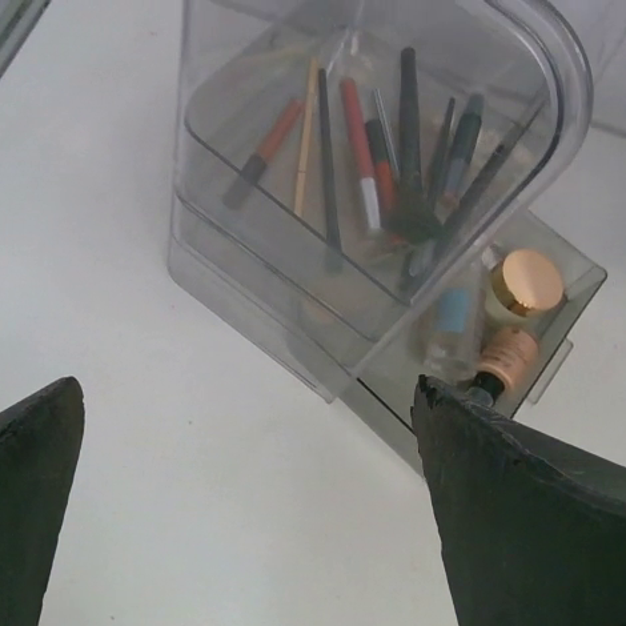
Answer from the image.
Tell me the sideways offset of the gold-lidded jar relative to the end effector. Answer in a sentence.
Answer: It's 0.225 m right.
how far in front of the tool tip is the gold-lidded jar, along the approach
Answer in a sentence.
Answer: That'd be 0.236 m.
